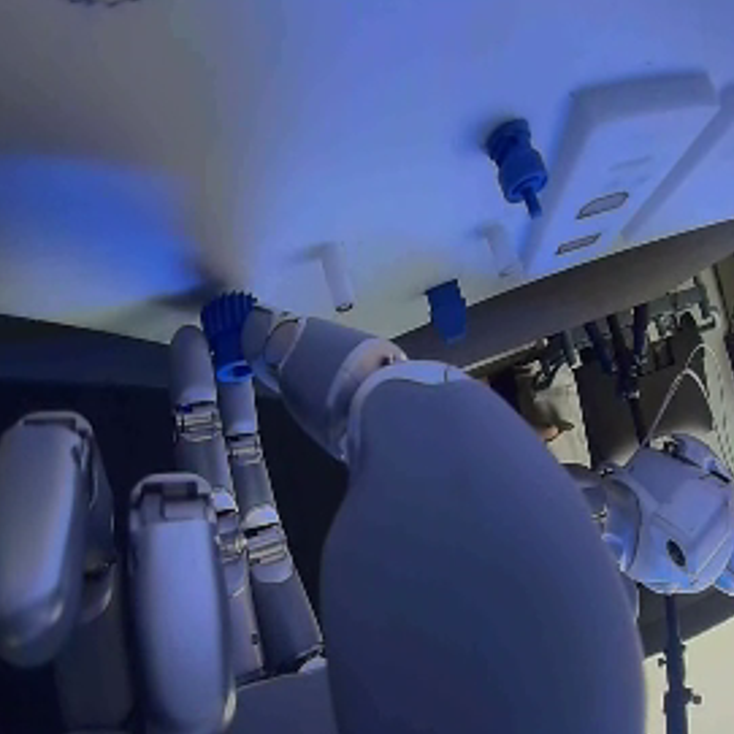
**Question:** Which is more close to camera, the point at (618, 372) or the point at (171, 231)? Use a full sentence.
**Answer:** In the comparison between the point at (618, 372) and the point at (171, 231), the closer to the camera is the point at (171, 231).

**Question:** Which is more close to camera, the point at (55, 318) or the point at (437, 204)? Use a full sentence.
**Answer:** In the comparison between the point at (55, 318) and the point at (437, 204), the closer to the camera is the point at (55, 318).

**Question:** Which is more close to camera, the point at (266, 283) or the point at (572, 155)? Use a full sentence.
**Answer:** In the comparison between the point at (266, 283) and the point at (572, 155), the closer to the camera is the point at (572, 155).

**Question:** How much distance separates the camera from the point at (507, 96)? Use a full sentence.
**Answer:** The camera is separated from the point at (507, 96) by 0.085 meters.

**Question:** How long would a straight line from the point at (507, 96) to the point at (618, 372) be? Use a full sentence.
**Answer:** distance from the point at (507, 96) to the point at (618, 372) is roughly 0.764 meters

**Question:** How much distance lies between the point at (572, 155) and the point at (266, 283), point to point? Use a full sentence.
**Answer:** distance from the point at (572, 155) to the point at (266, 283) is roughly 0.112 meters

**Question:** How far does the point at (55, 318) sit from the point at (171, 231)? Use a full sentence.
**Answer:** In the real scene, the point at (171, 231) and the point at (55, 318) are separated by 0.047 meters, point to point.

